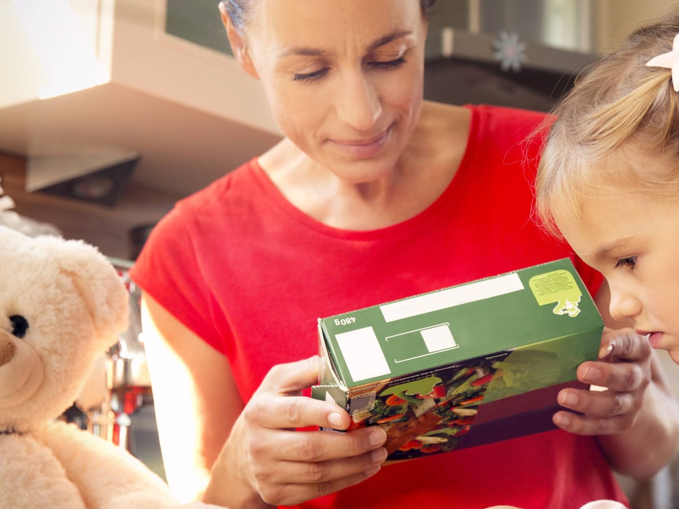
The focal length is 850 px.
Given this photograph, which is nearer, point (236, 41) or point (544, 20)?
point (236, 41)

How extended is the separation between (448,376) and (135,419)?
1.96ft

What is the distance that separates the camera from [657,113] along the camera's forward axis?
0.65 metres

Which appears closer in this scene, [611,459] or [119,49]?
[611,459]

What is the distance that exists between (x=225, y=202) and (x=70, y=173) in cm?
44

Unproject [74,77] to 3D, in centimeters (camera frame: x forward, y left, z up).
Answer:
(114, 35, 23)

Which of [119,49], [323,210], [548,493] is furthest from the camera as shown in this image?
[119,49]

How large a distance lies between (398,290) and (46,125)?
0.62 m

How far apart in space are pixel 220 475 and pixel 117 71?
2.02 feet

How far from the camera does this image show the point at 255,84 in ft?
4.60

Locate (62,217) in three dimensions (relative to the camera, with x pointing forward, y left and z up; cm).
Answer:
(135, 43, 6)

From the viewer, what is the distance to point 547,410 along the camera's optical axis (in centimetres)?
74

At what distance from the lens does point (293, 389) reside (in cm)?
72

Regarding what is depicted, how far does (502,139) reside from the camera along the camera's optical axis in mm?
980

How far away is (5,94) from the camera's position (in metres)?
1.07

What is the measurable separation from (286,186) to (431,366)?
19.4 inches

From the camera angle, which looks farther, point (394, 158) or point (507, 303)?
point (394, 158)

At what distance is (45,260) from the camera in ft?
2.40

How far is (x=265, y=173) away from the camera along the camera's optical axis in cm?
102

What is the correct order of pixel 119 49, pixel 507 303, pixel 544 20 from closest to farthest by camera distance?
pixel 507 303 < pixel 119 49 < pixel 544 20

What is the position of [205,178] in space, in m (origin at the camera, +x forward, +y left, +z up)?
(1.53, 0.24, 0.13)

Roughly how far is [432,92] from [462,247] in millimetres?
855

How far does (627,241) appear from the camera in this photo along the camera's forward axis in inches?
25.6
